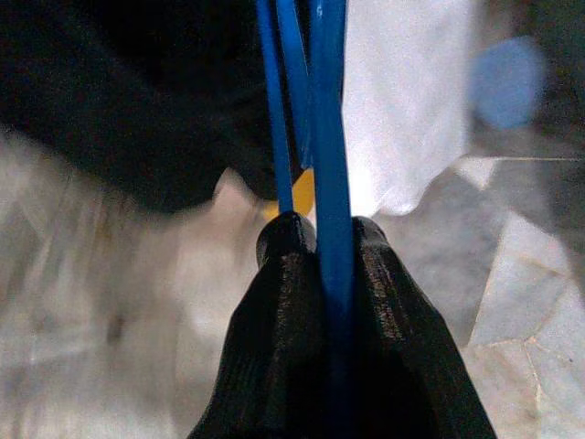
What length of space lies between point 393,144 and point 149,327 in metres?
0.686

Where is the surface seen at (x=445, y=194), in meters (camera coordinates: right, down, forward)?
(0.341, -0.050, 0.815)

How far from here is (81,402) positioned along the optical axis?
32.40 inches

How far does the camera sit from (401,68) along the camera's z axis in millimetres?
493

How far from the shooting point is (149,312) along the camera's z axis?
88.5 cm

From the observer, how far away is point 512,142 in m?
0.846

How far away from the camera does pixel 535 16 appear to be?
0.840m

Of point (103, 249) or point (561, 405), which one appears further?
point (103, 249)

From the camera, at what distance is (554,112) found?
2.797ft

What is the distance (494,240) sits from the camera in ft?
2.415

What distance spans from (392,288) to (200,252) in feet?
2.955

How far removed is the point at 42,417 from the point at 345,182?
3.476ft

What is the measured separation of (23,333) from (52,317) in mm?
89

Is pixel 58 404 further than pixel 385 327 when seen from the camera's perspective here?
Yes

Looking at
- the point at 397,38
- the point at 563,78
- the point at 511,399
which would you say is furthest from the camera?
the point at 563,78

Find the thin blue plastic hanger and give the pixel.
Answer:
(327,137)

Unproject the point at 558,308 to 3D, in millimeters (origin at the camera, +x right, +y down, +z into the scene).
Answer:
(476, 164, 655)

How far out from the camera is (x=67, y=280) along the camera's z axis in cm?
101.1
